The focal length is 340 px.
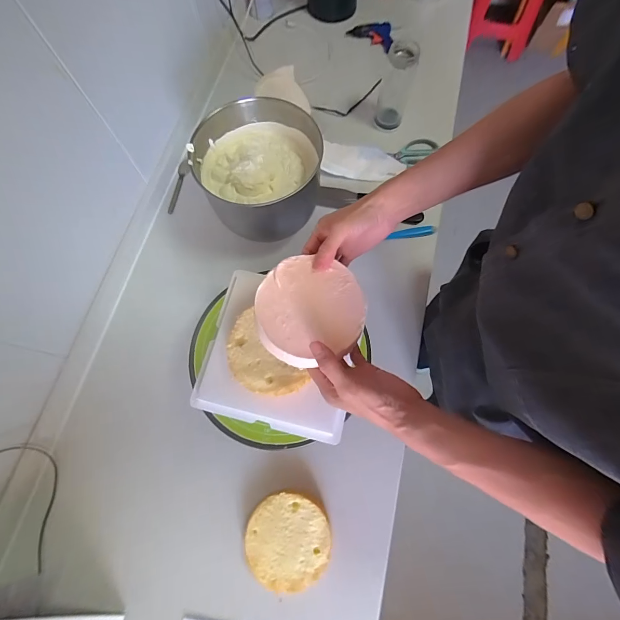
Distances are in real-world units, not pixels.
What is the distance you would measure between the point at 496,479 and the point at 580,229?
0.24 m

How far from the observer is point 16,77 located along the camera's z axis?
0.51 meters

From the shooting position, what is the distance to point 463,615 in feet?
4.01

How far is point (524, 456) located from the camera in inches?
13.15

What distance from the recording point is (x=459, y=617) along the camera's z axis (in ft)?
4.00

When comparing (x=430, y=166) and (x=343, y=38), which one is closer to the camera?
(x=430, y=166)

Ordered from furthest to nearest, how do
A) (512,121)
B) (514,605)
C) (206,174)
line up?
(514,605), (206,174), (512,121)

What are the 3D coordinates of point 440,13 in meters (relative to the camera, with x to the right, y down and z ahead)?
(0.381, -0.865, 0.997)

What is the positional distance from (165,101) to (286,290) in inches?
42.88

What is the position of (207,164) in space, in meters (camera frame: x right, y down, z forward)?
(-0.191, -0.272, 0.639)

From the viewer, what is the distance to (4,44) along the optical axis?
1.543ft

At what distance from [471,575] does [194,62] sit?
201.3 centimetres

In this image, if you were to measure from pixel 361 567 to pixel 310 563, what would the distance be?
23.1 cm

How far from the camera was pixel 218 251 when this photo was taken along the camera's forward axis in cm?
76.0

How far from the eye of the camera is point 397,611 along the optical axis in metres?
1.24

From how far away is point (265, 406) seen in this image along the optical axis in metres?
0.52

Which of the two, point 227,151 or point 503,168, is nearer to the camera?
point 503,168

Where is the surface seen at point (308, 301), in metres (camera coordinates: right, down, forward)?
(-0.002, -0.010, 0.440)

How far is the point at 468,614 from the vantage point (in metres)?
1.23

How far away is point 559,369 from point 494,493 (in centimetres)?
15.1

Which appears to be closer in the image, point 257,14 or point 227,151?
point 227,151

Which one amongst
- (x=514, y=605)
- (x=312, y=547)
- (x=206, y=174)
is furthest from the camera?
(x=514, y=605)

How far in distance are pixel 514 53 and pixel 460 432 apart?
257.6cm
